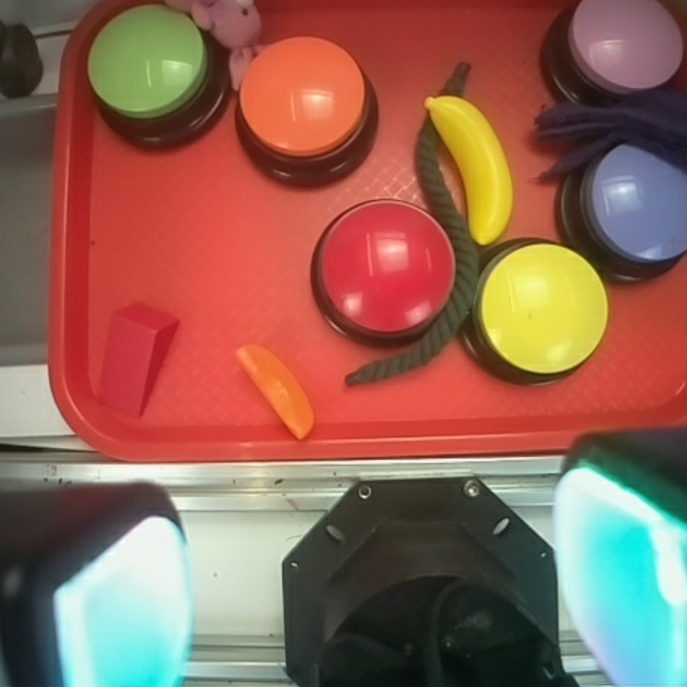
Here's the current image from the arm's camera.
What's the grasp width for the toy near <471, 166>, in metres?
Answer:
0.028m.
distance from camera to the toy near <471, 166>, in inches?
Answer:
11.1in.
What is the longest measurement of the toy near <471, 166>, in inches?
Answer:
3.3in.
